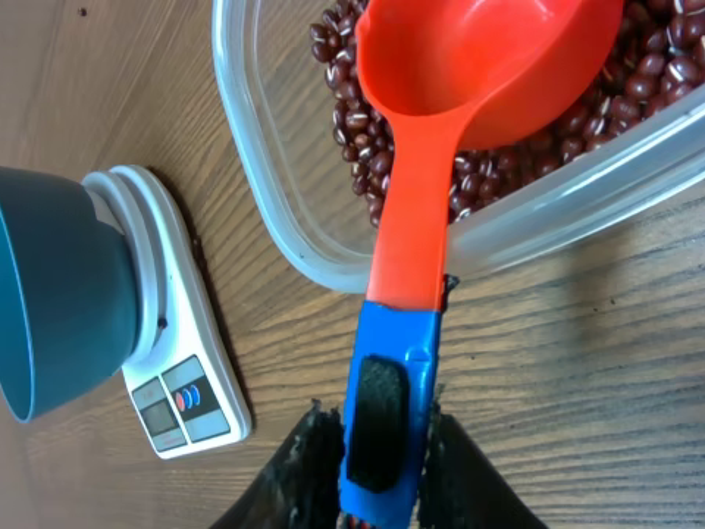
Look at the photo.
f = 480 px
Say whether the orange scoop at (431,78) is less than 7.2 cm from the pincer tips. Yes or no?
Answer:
No.
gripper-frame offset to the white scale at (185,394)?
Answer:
14.4 cm to the left, 15.1 cm down, 19.2 cm forward.
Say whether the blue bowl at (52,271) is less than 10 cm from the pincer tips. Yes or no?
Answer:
No.
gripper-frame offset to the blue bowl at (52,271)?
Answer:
18.6 cm to the left, 4.1 cm down, 16.0 cm forward.
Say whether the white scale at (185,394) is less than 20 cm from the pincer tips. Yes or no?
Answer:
No.
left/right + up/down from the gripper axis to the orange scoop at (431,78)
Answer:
1.1 cm to the right, 6.3 cm up.
